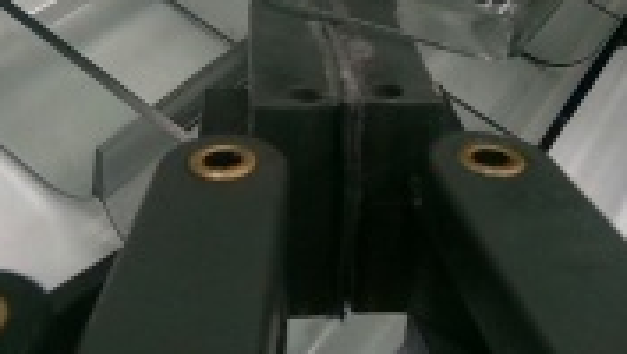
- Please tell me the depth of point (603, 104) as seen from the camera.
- Its depth is about 21.3 cm.
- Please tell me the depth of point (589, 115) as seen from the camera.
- Its depth is about 21.0 cm.
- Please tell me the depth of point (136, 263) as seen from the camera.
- Its depth is about 6.3 cm.
